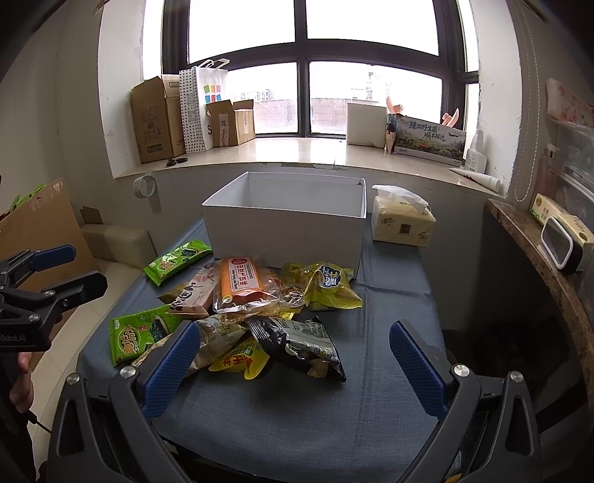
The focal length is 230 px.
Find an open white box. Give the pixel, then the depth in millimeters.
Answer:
[286,226], 364 millimeters

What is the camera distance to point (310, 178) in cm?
50.8

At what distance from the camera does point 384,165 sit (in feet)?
1.858

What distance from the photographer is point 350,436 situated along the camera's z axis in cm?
18.7

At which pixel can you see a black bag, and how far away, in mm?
(297, 345), 224 mm

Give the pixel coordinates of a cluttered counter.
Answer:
[538,253]

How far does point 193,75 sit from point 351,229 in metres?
0.906

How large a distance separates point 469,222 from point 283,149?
659mm

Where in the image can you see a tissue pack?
(402,220)

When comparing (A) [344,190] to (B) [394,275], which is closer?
(B) [394,275]

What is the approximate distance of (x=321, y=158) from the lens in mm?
603

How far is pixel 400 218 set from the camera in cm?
43.8

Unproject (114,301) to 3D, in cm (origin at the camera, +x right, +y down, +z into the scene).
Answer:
(-70.4, 17.3, 69.2)

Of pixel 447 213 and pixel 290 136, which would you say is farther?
pixel 290 136

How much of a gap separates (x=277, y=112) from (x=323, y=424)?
3.970ft

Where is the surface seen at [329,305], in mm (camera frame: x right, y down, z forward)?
(50, 67, 308)

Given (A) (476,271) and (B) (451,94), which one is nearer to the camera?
(A) (476,271)

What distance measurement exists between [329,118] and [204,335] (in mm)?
1087

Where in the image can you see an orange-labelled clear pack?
[241, 284]

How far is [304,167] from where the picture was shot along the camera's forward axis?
0.571 metres

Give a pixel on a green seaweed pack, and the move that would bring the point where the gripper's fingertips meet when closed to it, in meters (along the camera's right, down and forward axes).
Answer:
(134, 338), offset (-0.237, 0.084, 0.135)

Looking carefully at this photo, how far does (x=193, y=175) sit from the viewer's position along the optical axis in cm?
65.0

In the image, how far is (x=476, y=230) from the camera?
1.731ft
